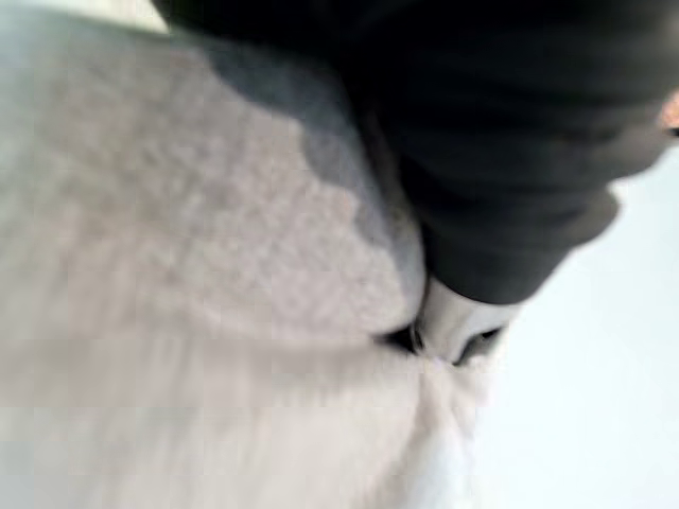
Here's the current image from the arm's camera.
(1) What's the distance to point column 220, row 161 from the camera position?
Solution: 6.1 centimeters.
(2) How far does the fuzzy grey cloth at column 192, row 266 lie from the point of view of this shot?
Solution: 6.2 centimeters.
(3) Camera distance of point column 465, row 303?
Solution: 7.1 centimeters.
